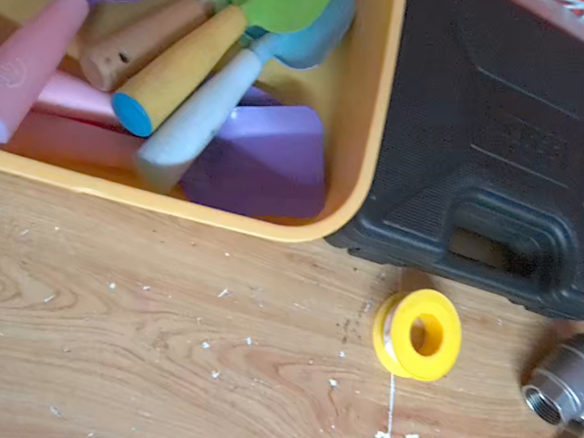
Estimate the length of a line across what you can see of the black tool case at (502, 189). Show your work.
Real size ≈ 18.4 cm
Endpoints: (473, 284), (552, 26)
Size in the image = √((552 − 473)² + (284 − 26)²) = 270 px
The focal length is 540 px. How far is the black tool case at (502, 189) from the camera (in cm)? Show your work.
Distance = focal length × real size ÷ size in the image = 540 × 18.4 ÷ 270 = 36.8 cm
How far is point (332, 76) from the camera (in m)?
0.359
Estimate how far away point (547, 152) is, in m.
0.370
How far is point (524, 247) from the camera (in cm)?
39.0
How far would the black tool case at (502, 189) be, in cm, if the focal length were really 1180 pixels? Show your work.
Distance = focal length × real size ÷ size in the image = 1180 × 18.4 ÷ 270 = 80.4 cm
